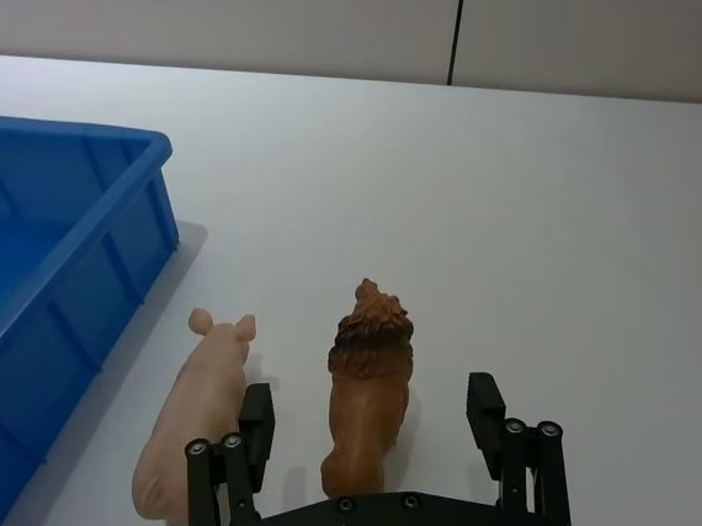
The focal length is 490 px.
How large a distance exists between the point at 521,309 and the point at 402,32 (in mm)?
329

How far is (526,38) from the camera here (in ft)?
1.541

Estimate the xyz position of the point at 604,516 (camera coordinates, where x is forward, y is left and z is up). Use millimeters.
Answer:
(195, -104, -104)

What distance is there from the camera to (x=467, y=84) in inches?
19.97

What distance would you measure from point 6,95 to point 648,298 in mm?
571

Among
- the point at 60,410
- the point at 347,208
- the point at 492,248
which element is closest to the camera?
the point at 60,410

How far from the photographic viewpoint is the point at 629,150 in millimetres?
412

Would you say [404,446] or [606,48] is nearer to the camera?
[404,446]

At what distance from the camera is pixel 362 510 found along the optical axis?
10.9 centimetres

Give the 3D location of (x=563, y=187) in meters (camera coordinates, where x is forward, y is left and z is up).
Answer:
(0.372, -0.164, 0.058)

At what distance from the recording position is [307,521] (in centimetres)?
10.7

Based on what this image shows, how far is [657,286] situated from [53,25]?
2.023 feet

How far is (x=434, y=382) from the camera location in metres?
0.243

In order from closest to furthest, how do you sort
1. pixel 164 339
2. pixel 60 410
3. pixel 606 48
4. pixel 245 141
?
pixel 60 410 → pixel 164 339 → pixel 245 141 → pixel 606 48

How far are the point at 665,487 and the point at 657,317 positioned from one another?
0.348 ft

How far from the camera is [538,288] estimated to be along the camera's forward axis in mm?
293

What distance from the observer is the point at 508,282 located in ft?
0.972

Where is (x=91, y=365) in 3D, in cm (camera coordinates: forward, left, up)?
(23.6, 12.7, -5.0)

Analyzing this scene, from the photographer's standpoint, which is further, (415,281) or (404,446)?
(415,281)

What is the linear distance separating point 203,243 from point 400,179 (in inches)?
6.12

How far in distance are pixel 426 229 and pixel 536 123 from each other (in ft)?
0.631

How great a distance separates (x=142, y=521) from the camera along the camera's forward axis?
0.194 metres

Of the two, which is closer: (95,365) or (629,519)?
(629,519)
